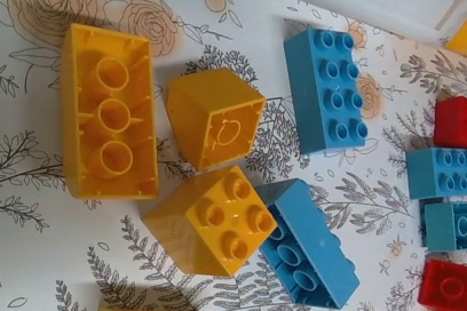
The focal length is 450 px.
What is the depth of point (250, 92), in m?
0.195
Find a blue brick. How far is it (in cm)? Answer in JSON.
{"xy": [322, 70], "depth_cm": 22.8}
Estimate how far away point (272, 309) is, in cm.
22.8
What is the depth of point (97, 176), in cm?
16.4
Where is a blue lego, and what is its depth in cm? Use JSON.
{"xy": [309, 262], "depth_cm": 21.2}
